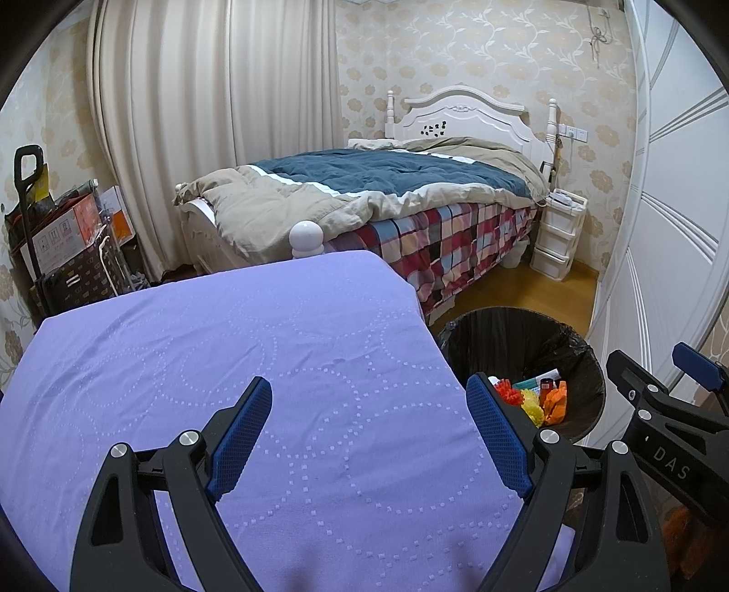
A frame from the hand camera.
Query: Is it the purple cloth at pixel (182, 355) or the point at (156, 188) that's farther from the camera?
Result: the point at (156, 188)
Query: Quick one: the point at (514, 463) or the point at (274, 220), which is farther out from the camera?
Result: the point at (274, 220)
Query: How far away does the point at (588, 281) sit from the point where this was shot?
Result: approximately 1.6 m
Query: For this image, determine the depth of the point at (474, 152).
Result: approximately 1.6 m
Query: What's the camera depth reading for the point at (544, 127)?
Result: approximately 1.4 m
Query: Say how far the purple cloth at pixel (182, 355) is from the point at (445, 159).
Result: approximately 1.6 m
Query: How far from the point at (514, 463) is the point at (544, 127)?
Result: approximately 2.2 m
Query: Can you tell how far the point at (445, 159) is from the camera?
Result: approximately 1.4 m
